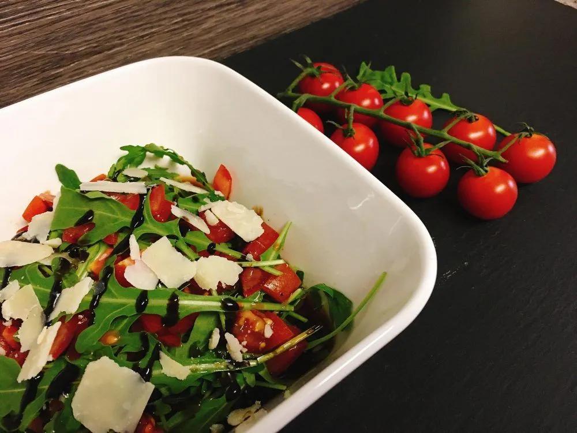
In camera coordinates, the diced tomato piece near column 70, row 332 has a depth of 23.4 cm.
Seen from the camera, the cherry tomato near column 528, row 157 lies at a depth of 34.1 cm.
Of the spot at column 139, row 49 and the shaved cheese flake near column 114, row 186, the camera is closer to the shaved cheese flake near column 114, row 186.
The straight-line distance between the cherry tomato near column 528, row 157 and the shaved cheese flake near column 114, row 186 is 21.4 cm.
In camera coordinates, the spot at column 216, row 176 has a depth of 30.2 cm.
Comparing the spot at column 225, row 338 and the spot at column 252, row 145, the more distant object is the spot at column 252, row 145.
The Euclidean distance from the diced tomato piece near column 70, row 332 to the spot at column 139, row 49 measures 19.3 cm.
